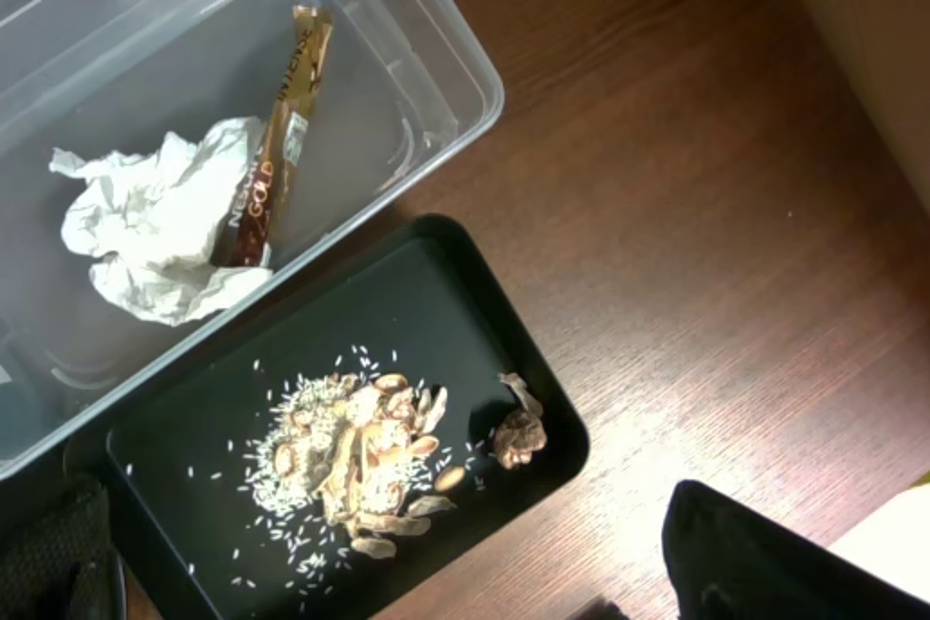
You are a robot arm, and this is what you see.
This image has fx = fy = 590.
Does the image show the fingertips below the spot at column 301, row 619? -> No.
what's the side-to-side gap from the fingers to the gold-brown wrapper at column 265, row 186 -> Roughly 6.9 cm left.
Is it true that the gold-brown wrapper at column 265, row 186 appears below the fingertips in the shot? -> No.
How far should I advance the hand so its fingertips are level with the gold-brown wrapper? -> Looks like 26.0 cm.
